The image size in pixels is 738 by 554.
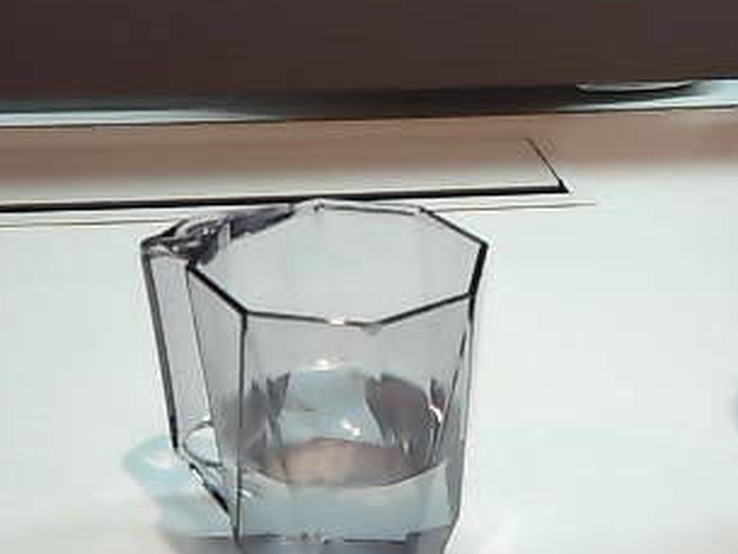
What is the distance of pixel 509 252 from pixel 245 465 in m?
0.29

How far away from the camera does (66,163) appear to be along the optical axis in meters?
0.69

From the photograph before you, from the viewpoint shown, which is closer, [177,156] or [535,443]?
[535,443]

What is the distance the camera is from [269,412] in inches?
11.59

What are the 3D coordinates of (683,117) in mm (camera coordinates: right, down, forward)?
(217, -110, 770)

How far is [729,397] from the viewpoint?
0.44m

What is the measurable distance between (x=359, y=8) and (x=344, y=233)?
1.349 ft

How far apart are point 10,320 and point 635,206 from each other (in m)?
0.34

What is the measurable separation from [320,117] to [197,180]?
0.13 m

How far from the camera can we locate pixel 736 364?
46.7 centimetres

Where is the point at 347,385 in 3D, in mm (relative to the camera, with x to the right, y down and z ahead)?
(-6, 29, 288)

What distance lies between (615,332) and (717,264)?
0.10m

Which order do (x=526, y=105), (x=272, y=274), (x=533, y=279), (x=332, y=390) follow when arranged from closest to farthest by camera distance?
(x=332, y=390) < (x=272, y=274) < (x=533, y=279) < (x=526, y=105)

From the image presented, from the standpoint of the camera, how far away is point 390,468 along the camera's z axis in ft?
1.00

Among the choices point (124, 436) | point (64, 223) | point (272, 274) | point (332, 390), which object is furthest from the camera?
point (64, 223)

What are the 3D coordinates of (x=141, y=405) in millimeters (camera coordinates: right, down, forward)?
(-91, 51, 437)

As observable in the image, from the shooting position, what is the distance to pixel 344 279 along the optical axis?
34.9 centimetres

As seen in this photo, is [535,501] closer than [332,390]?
No

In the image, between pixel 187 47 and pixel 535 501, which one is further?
pixel 187 47

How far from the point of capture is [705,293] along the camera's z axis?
527mm

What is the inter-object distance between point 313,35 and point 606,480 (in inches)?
16.94

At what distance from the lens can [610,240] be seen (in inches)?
22.87

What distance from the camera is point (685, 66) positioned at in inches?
30.04
